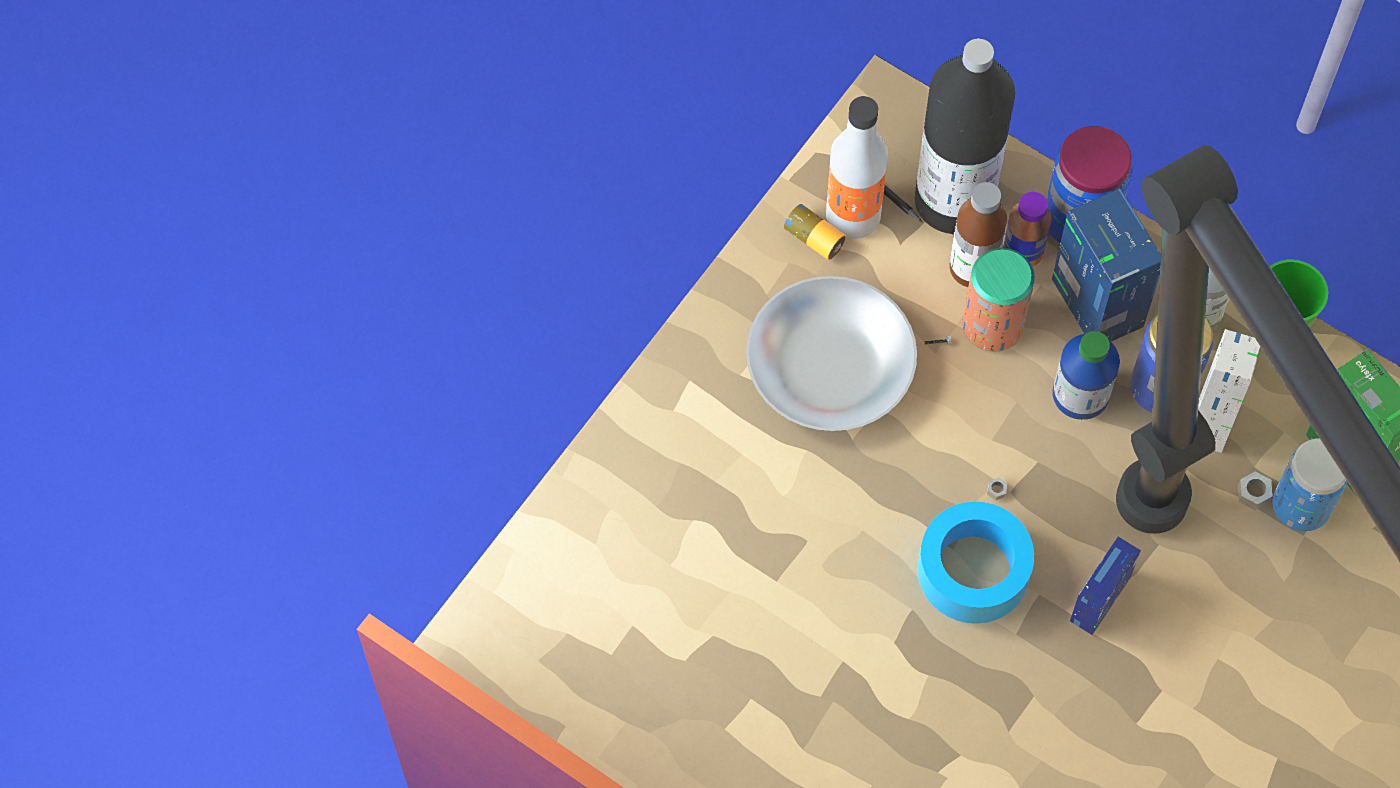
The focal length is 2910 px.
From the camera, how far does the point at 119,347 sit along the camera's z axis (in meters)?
4.11

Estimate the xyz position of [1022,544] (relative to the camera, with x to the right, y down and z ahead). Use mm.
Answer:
(329, 154, 2973)

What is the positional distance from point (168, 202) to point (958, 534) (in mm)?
1633

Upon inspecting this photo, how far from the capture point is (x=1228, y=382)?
2918 millimetres

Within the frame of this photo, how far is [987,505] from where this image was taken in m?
2.99

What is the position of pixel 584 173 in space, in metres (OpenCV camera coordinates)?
(-0.167, -0.320, 4.222)

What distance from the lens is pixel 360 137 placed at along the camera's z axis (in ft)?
13.94

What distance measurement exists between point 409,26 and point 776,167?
59.3 centimetres

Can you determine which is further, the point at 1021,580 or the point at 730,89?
the point at 730,89

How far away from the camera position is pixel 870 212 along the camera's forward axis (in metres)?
3.12

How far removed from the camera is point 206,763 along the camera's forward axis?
151.90 inches

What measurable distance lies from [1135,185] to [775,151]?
523 mm

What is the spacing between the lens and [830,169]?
307.9 cm

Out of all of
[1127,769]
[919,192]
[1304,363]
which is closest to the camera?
[1304,363]

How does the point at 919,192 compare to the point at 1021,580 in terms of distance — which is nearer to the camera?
the point at 1021,580

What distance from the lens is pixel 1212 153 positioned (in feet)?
8.35

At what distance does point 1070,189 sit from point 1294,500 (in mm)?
399
